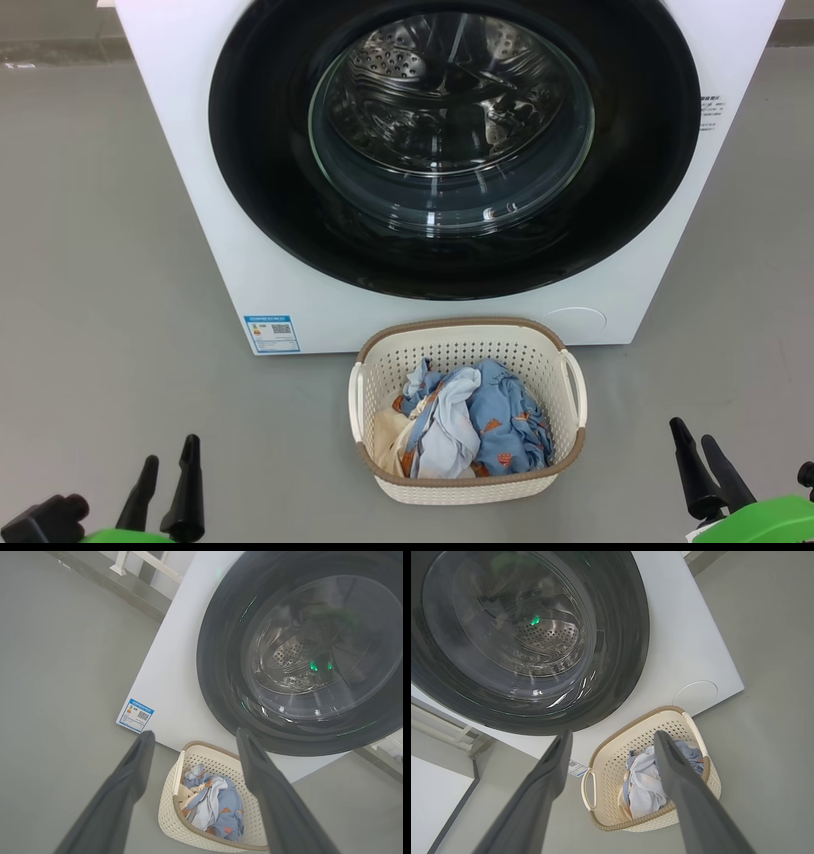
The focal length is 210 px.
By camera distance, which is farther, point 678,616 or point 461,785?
point 461,785

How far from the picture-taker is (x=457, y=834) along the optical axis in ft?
4.02

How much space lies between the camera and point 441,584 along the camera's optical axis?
1.035 feet

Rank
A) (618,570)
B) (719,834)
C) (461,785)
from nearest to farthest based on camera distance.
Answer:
(719,834)
(618,570)
(461,785)

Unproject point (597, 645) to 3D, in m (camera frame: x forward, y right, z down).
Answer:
(0.375, -0.027, -0.101)

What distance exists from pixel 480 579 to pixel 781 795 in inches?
24.36

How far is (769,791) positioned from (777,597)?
0.55 metres

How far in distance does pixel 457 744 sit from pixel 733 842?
7.185ft

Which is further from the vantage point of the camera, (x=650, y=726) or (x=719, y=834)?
(x=650, y=726)

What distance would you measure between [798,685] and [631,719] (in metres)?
0.36

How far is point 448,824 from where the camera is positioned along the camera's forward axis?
139.4 cm

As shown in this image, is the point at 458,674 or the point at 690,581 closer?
the point at 690,581

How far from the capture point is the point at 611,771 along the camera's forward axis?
56.3 cm

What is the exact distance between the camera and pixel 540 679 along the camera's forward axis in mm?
473

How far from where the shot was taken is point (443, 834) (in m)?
1.40

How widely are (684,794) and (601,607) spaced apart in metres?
0.31

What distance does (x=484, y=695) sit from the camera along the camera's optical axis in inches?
17.50

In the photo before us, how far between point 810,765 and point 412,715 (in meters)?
2.16

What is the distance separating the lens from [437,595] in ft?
1.07

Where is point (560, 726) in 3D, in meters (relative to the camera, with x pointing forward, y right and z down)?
(0.480, -0.119, 0.056)

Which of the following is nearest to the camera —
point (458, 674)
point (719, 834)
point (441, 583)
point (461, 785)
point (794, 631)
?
point (719, 834)

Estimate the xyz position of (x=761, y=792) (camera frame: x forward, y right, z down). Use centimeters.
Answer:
(37.8, 26.7, 16.1)

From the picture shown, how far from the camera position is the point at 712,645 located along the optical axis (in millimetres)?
407
